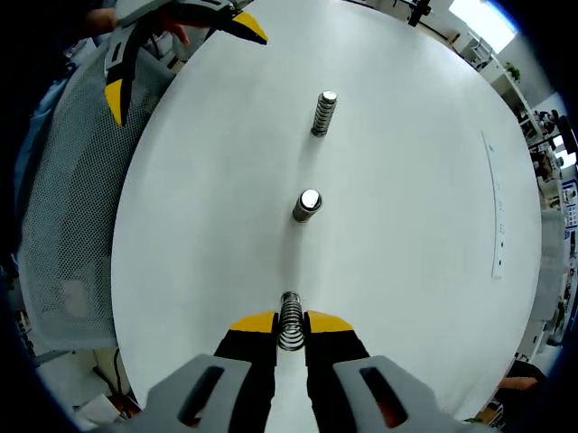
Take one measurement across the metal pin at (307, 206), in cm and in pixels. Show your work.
Actual span ≈ 1.4 cm
Edges: (298, 197), (314, 213)
Span in pixels = sqrt((314 - 298)^2 + (213 - 197)^2) = 23 px
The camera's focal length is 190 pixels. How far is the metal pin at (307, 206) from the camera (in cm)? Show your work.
Distance = focal length * actual span / span in pixels = 190 * 1.4 / 23 = 11.6 cm
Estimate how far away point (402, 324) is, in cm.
16.4
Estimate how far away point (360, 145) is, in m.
0.18
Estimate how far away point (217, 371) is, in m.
0.05
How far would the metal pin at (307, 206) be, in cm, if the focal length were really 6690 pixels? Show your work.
Distance = focal length * actual span / span in pixels = 6690 * 1.4 / 23 = 407.2 cm
